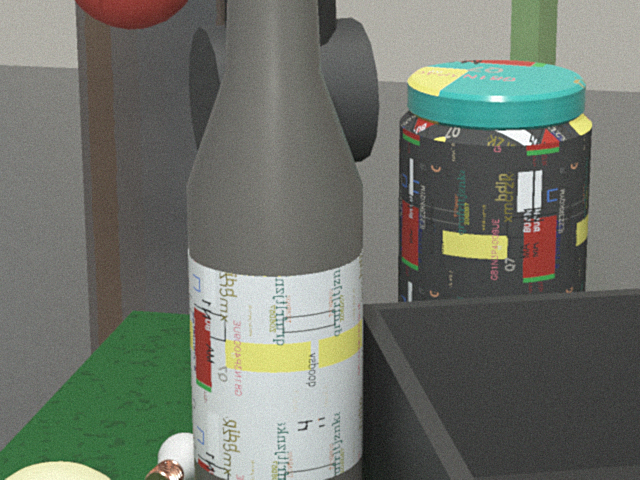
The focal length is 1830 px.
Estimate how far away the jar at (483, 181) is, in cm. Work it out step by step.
Physical span ≈ 8.2 cm
Edges: (399, 181), (589, 181)
Span in the image = 589 - 399 = 190 px
Distance from the camera = focal length * physical span / span in the image = 1830 * 8.2 / 190 = 79.0 cm
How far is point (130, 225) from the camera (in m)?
2.496
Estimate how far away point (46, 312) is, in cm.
340.7
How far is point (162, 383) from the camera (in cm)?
81.9
